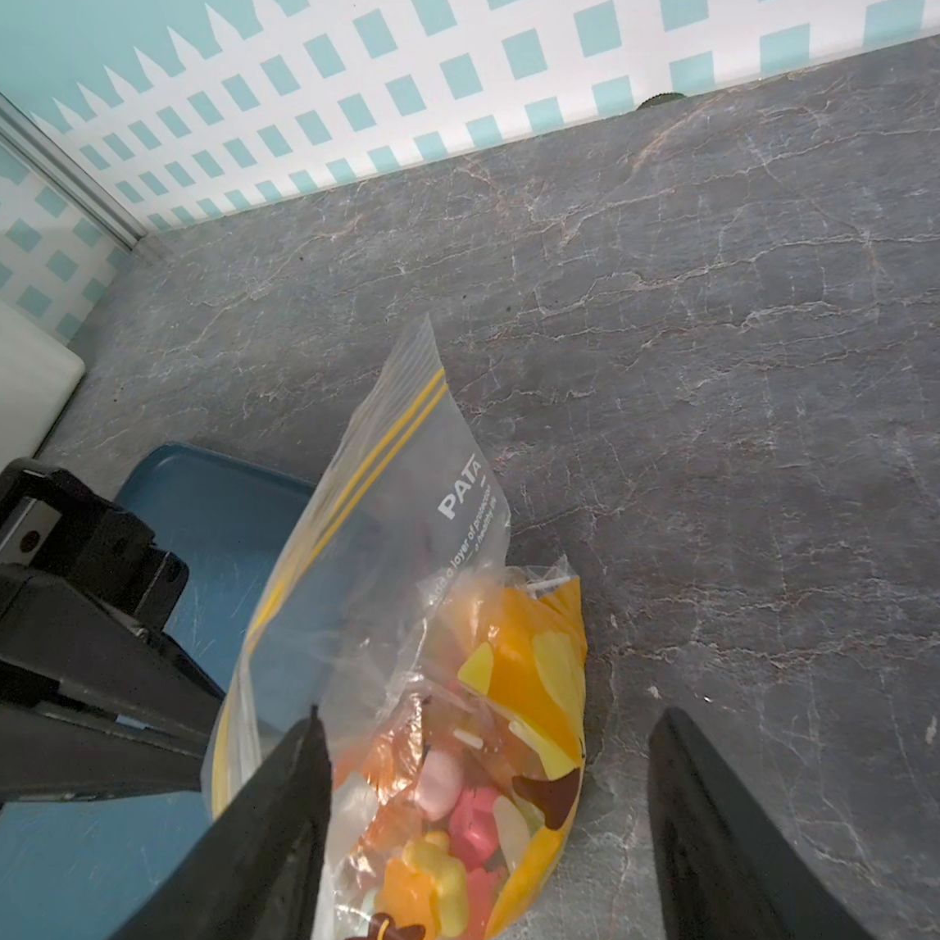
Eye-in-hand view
How far ahead, along the approach direction, is the ziploc bag at pixel <486, 724> from the gripper fingers, in cm? A rough figure will do.
5 centimeters
So if I just push forward from here, do I pass within 2.7 centimeters of the ziploc bag at pixel <486, 724>?
nope
